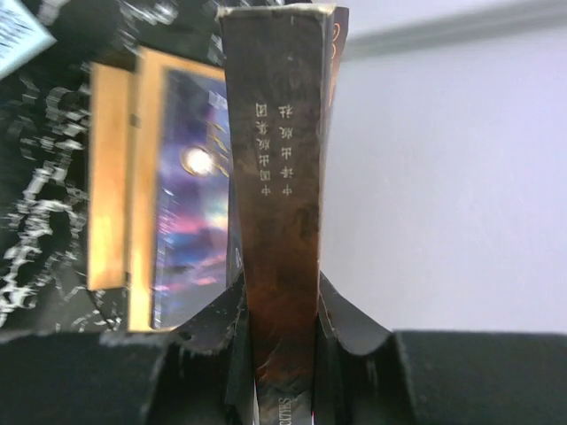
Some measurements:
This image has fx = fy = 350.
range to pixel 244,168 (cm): 7.6
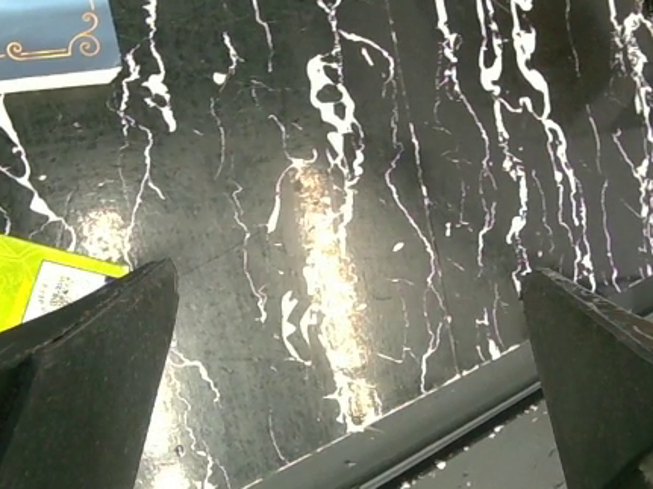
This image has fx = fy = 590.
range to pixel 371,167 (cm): 33.2
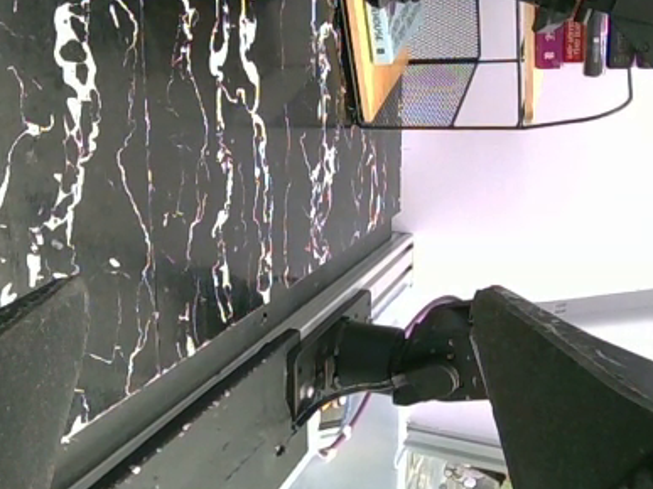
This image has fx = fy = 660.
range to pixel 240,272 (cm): 46.1
